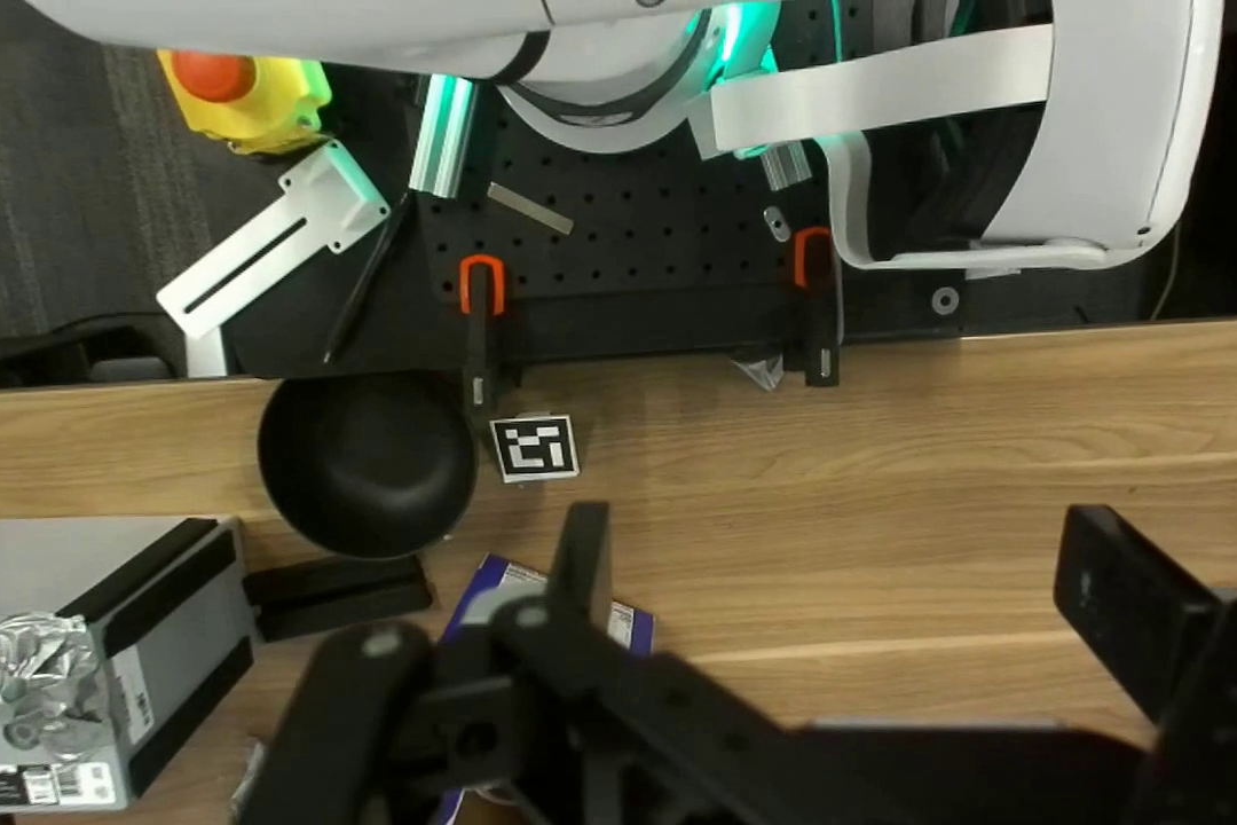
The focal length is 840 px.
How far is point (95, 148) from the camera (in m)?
1.326
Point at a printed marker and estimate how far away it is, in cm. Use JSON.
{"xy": [536, 448], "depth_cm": 71.8}
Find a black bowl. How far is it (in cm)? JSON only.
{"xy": [368, 471], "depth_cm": 72.9}
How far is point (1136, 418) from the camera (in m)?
0.727
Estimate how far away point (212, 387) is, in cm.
71.7
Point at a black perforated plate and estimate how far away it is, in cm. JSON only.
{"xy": [653, 229], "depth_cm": 58.1}
